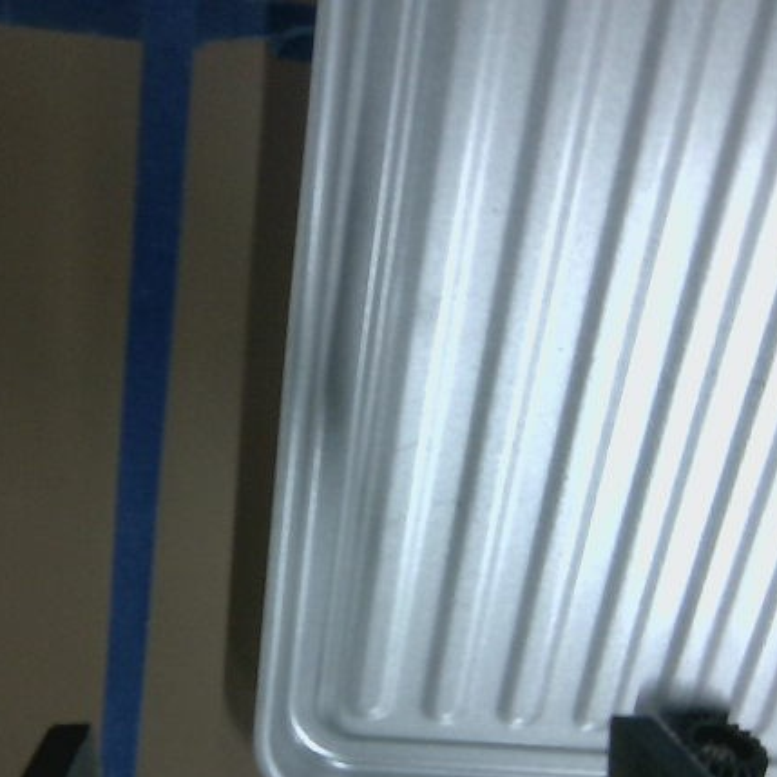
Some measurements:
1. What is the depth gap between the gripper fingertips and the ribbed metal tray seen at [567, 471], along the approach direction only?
4.2 cm.
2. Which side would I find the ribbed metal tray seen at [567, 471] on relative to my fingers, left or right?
Right.
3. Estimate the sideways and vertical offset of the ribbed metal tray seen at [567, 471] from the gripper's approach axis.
Right by 5.4 cm, up by 4.5 cm.
